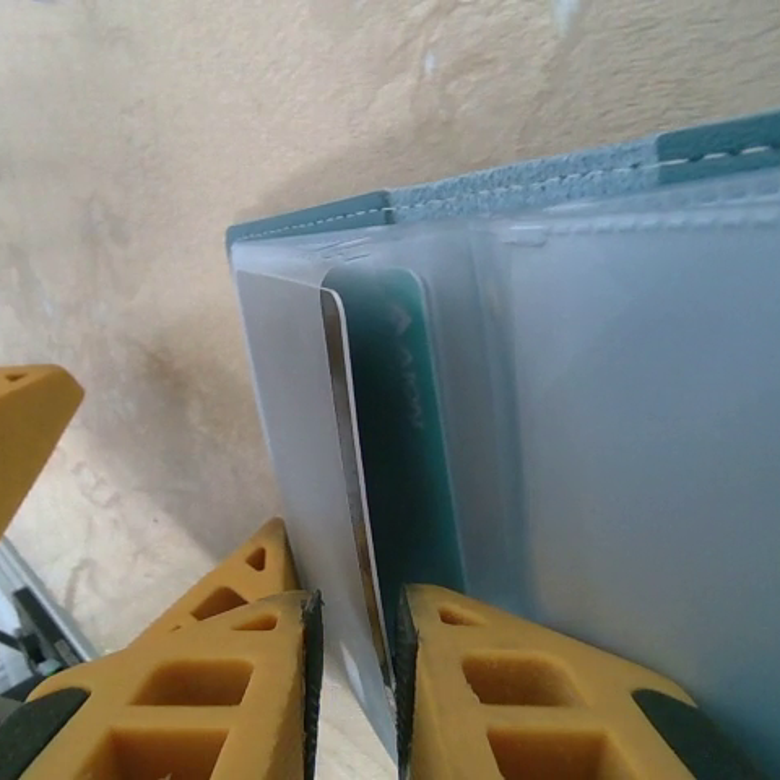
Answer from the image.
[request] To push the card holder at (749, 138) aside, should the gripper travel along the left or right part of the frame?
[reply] Right
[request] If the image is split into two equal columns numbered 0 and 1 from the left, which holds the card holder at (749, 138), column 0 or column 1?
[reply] Column 1
